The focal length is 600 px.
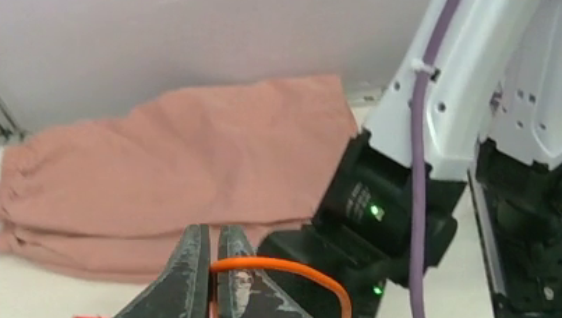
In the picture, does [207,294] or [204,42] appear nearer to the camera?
[207,294]

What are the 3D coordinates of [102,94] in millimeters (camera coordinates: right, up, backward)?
(-291, 105, -955)

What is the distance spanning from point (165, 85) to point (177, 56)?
6.3 centimetres

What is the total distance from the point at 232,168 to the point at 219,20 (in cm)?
21.6

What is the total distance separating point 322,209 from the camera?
0.428 meters

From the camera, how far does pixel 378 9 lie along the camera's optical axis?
830 mm

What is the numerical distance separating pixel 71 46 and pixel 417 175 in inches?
26.43

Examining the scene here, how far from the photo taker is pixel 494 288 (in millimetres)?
632

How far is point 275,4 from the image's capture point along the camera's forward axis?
82.8 cm

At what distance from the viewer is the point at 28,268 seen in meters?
0.764

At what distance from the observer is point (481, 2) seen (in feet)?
1.197

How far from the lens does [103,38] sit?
87.4 centimetres

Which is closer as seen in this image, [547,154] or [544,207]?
[547,154]

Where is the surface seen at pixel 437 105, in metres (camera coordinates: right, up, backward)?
(0.094, 0.033, -0.380)

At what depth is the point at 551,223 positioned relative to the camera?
61.5 cm

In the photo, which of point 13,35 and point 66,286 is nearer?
point 66,286

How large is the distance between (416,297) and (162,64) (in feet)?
2.025
